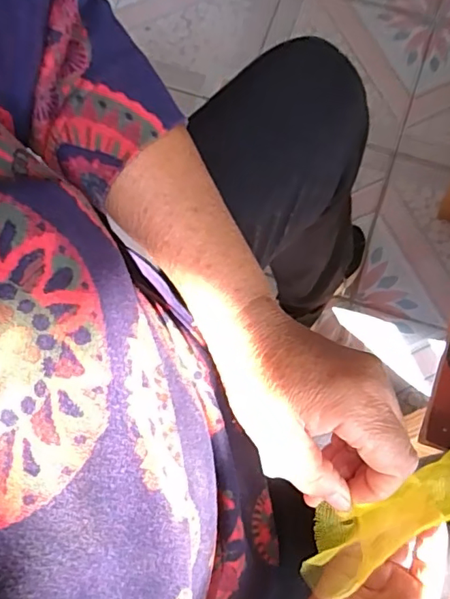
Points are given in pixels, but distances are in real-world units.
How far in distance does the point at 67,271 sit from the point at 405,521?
10.08 inches

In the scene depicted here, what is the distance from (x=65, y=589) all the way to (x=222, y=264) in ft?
0.554

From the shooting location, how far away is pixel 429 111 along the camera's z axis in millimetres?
1084

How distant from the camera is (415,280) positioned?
0.952m

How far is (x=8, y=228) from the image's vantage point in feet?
0.675

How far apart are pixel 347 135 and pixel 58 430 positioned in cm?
39.7

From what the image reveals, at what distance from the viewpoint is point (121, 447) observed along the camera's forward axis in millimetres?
213

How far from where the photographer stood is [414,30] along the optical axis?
3.822 feet

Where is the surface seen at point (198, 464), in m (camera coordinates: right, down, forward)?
(-0.015, 0.097, 0.285)

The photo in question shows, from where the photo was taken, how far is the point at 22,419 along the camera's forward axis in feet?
0.580

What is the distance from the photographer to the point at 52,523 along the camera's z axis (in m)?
0.175

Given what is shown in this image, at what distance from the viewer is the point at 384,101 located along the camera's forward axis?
107.5 centimetres

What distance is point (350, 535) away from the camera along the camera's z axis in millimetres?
289

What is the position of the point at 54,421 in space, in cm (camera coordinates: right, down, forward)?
(-6.4, 4.9, 19.4)

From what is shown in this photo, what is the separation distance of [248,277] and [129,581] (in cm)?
16.0

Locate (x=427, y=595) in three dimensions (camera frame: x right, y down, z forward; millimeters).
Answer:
(140, 208, 325)
